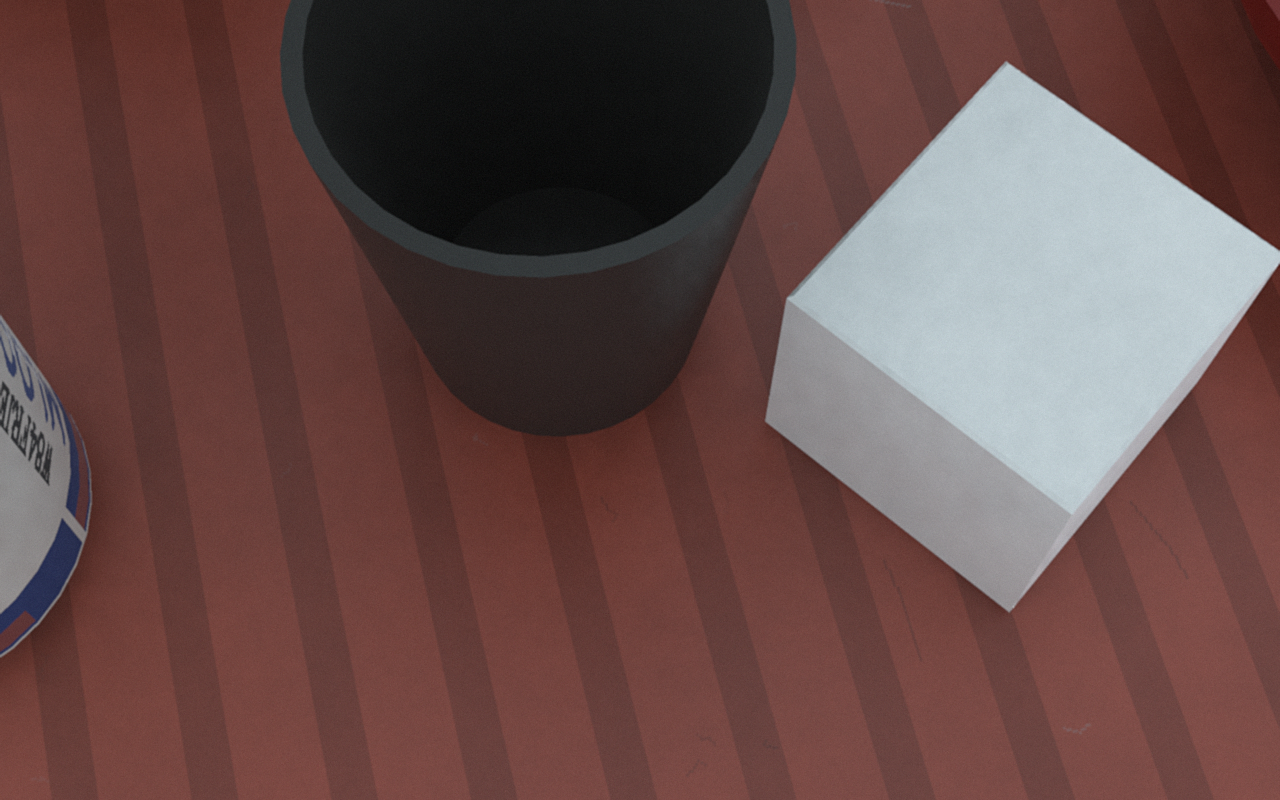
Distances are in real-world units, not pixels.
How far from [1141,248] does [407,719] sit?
5.27 inches

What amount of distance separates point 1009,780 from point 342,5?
0.155m

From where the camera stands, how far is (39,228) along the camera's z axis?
0.335 metres

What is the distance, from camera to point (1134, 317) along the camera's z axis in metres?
0.276

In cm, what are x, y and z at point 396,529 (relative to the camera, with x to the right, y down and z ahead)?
(-4.0, 2.1, 31.3)

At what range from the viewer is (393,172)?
0.299m

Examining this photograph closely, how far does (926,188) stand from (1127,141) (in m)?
0.076

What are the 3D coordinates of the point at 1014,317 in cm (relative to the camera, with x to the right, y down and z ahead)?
(5.4, -1.2, 27.5)

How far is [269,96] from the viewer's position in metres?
0.346

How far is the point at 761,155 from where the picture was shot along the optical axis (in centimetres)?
24.9

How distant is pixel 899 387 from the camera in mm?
273

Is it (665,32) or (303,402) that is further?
(303,402)

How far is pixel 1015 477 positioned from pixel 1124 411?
1.8 cm

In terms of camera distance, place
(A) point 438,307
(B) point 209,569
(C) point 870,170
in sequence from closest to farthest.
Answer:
(A) point 438,307 < (B) point 209,569 < (C) point 870,170

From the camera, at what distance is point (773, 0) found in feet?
0.848

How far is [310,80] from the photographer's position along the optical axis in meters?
0.257

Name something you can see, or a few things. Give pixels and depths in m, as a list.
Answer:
- block (1009, 331): 0.275 m

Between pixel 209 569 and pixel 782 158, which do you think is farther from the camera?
pixel 782 158
